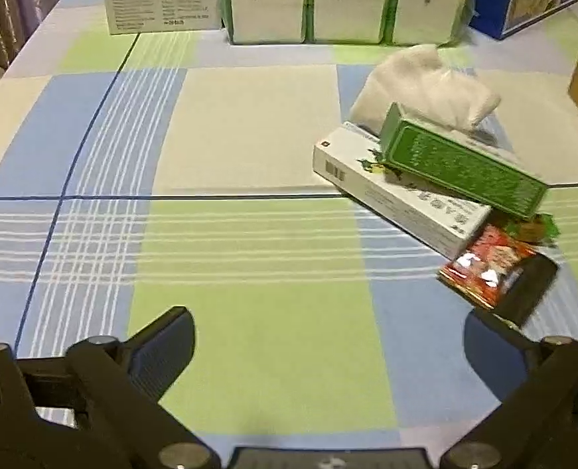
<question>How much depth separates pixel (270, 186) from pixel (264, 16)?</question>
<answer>Approximately 10.3 cm</answer>
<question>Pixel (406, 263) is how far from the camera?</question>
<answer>Approximately 31.4 cm</answer>
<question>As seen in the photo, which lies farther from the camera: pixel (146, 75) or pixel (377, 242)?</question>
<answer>Pixel (146, 75)</answer>
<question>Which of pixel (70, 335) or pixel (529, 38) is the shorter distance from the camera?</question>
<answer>Pixel (70, 335)</answer>
